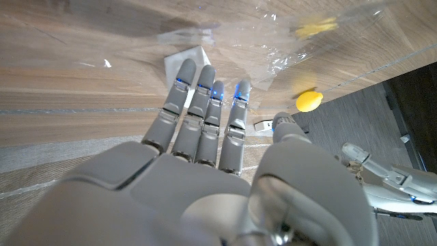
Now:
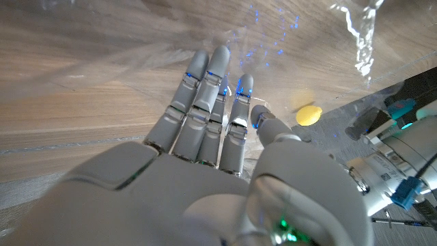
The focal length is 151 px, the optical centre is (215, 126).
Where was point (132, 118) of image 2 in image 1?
[128, 86]
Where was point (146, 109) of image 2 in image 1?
[143, 77]
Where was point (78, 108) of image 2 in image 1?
[70, 67]
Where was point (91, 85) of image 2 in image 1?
[84, 39]
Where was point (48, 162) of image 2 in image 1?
[43, 129]
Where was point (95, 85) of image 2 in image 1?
[88, 40]
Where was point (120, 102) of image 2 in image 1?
[115, 64]
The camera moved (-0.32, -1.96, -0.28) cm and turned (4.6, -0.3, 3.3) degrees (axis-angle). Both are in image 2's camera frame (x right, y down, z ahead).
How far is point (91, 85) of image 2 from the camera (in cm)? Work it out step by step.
In image 1: (84, 39)
Lens distortion: small, but non-square pixels can throw off triangulation
Estimated depth ≈ 15.9 cm
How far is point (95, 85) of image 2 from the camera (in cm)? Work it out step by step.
In image 1: (88, 40)
Lens distortion: small, but non-square pixels can throw off triangulation
Estimated depth ≈ 16.1 cm
